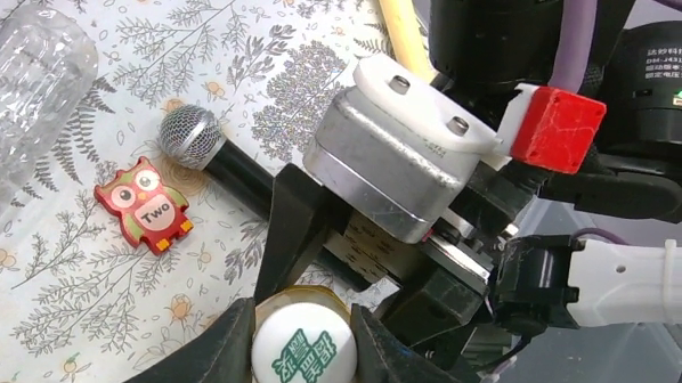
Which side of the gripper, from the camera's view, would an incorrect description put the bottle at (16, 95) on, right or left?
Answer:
right
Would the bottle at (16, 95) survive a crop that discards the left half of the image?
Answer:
no
